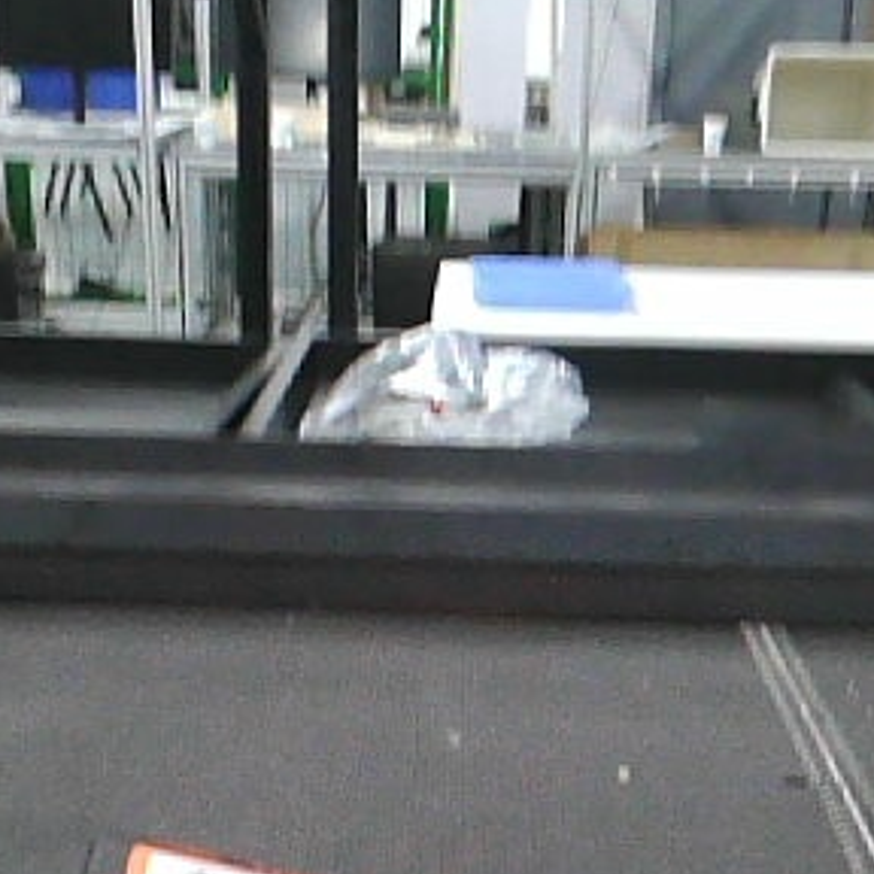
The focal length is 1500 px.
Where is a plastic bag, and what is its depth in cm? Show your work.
Location: (429, 383)
Endpoints: (339, 384), (582, 390)
Apparent size = sqrt((582 - 339)^2 + (390 - 384)^2) = 243 px
Real size: about 27.9 cm
Depth = focal length * real size / apparent size = 1500 * 27.9 / 243 = 172.2 cm
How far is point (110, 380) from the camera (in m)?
1.90
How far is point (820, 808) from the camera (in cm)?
74.7
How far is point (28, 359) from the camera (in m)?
1.91
